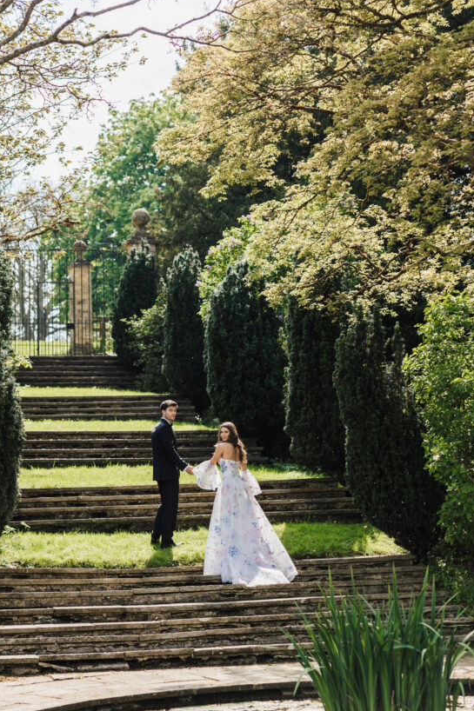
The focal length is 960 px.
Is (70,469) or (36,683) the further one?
(70,469)

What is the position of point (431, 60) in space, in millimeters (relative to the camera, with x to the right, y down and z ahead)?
(2315, -3508, 11282)

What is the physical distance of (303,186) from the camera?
15.3 metres

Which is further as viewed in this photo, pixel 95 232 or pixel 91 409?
pixel 95 232

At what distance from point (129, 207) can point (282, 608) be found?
33918 millimetres

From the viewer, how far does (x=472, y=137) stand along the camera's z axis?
13.4 metres

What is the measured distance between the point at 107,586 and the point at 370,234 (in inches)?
284

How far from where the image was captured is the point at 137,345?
24.1 m

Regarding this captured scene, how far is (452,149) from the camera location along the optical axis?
11467 millimetres

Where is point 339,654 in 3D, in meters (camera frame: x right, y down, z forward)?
(0.58, 1.68, 5.42)

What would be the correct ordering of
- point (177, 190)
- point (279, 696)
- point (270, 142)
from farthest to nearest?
point (177, 190), point (270, 142), point (279, 696)

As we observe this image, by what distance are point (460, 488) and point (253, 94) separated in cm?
672

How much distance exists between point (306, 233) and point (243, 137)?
5.88 ft

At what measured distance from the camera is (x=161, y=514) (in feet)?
39.9

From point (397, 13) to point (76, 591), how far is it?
29.2ft

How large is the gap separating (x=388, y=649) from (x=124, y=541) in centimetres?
754

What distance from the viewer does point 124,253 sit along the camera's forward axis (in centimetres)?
2869

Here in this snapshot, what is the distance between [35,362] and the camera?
24773 millimetres

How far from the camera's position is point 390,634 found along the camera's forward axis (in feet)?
17.6

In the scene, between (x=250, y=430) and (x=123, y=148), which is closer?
(x=250, y=430)

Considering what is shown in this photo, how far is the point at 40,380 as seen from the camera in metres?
23.5

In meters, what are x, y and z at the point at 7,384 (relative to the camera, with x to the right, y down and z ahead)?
(-2.73, 0.35, 11.38)

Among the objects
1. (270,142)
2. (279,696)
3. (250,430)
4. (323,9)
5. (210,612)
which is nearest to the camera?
(279,696)
